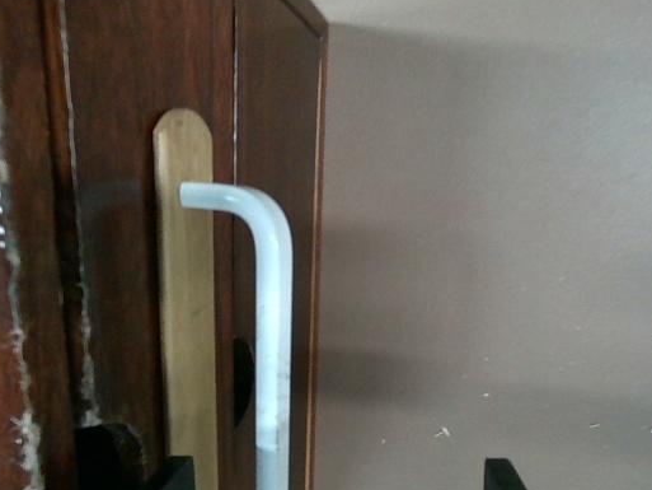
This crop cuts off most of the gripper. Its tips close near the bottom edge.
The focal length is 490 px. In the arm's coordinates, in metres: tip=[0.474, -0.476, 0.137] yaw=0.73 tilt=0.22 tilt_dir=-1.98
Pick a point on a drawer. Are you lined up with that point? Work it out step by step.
Drawer: at (195, 368)
Going straight down, the gripper lands at: (399, 357)
Offset right in the picture ~ -0.043 m
Offset up in the picture ~ 0.041 m (as if seen from straight overhead; perspective puts the point's pixel below the landing spot)
Picture right, in the arm's axes = (cos(yaw), sin(yaw)) = (cos(0.73), sin(0.73)) = (0.745, 0.667)
Picture up, in the arm's axes = (-sin(yaw), cos(yaw)) = (-0.667, 0.745)
Move = offset right * picture right + offset up * picture up = -0.043 * (0.745, 0.667) + 0.041 * (-0.667, 0.745) = (-0.059, 0.002) m
New position = tip + move = (0.474, -0.476) + (-0.059, 0.002) = (0.415, -0.474) m
Length of the move = sqrt((-0.059)**2 + 0.002**2) = 0.059 m
Lined up (within 0.02 m)? 0.059 >= 0.02, so no
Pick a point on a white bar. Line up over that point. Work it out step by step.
White bar: at (271, 381)
Going straight down, the gripper lands at: (399, 357)
Offset right in the picture ~ -0.014 m
Offset up in the picture ~ 0.041 m (as if seen from straight overhead; perspective puts the point's pixel below the landing spot)
Picture right, in the arm's axes = (cos(yaw), sin(yaw)) = (cos(0.73), sin(0.73)) = (0.745, 0.667)
Picture up, in the arm's axes = (-sin(yaw), cos(yaw)) = (-0.667, 0.745)
Move = offset right * picture right + offset up * picture up = -0.014 * (0.745, 0.667) + 0.041 * (-0.667, 0.745) = (-0.038, 0.021) m
New position = tip + move = (0.474, -0.476) + (-0.038, 0.021) = (0.436, -0.455) m
Length of the move = sqrt((-0.038)**2 + 0.021**2) = 0.043 m
Lined up before moving (within 0.02 m)? 0.043 >= 0.02, so no
